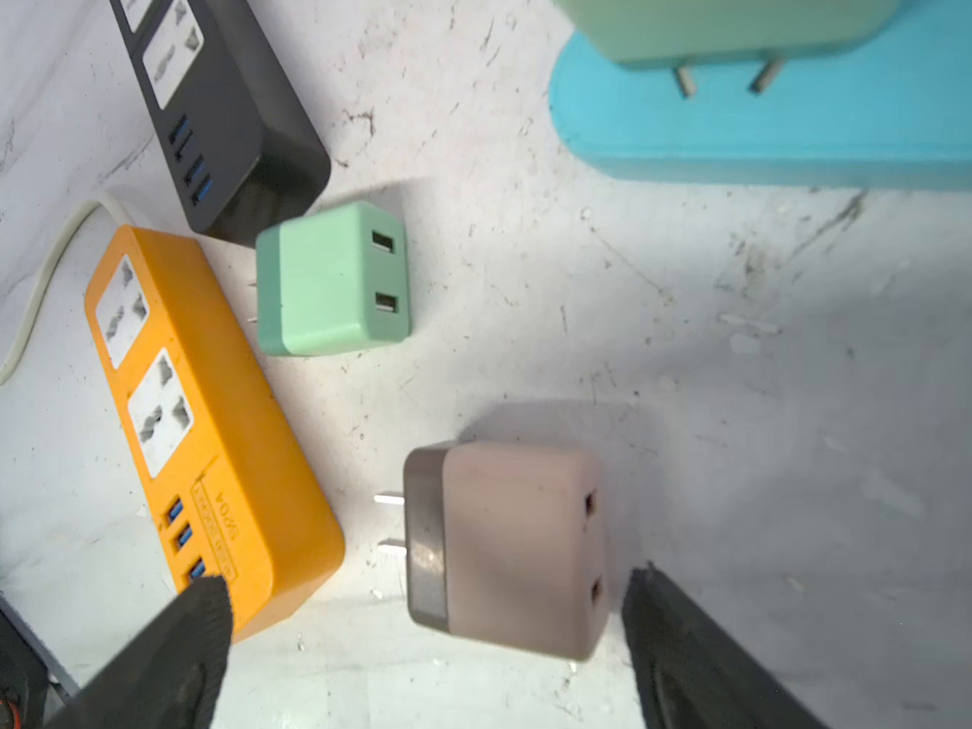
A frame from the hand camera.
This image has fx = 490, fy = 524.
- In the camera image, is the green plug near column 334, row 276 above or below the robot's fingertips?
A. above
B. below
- A. above
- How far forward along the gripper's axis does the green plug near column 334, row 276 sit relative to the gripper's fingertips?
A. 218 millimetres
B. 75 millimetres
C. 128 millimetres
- B. 75 millimetres
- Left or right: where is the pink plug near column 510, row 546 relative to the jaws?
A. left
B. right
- B. right
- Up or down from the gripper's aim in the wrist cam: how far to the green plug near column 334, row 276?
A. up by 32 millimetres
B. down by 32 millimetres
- A. up by 32 millimetres
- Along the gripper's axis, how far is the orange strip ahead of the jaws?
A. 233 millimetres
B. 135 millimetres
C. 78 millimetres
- C. 78 millimetres
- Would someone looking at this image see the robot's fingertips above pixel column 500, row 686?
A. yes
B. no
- A. yes
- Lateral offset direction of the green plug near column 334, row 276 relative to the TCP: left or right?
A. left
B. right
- A. left
